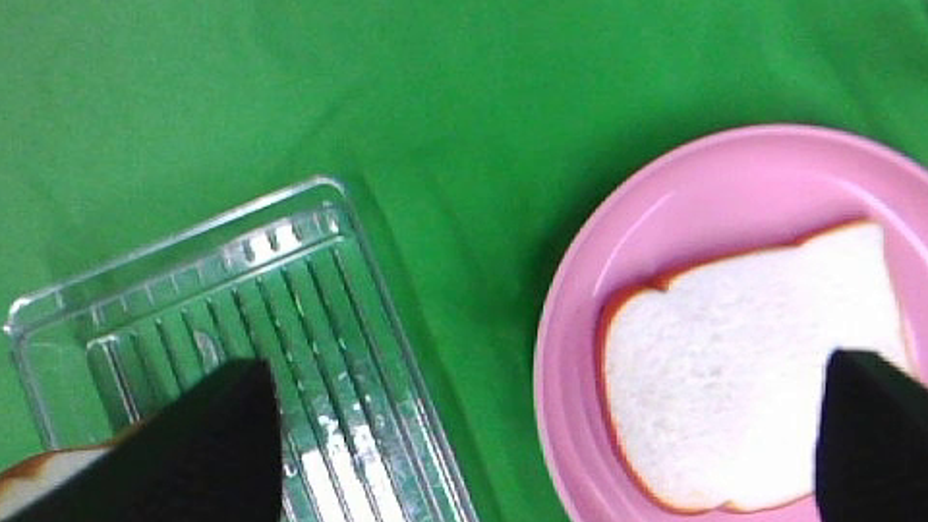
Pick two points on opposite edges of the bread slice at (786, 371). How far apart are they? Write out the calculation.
Actual size: about 13.1 cm
Endpoints: (609, 420), (902, 340)
Apparent size = sqrt((902 - 609)^2 + (420 - 340)^2) = 304 px
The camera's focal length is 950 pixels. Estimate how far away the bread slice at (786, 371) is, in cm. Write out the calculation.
Depth = focal length * actual size / apparent size = 950 * 13.1 / 304 = 40.9 cm
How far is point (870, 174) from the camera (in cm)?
41.8
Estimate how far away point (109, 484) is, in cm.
8.7
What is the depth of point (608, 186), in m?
0.435
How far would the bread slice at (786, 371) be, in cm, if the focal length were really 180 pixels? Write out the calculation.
Depth = focal length * actual size / apparent size = 180 * 13.1 / 304 = 7.8 cm
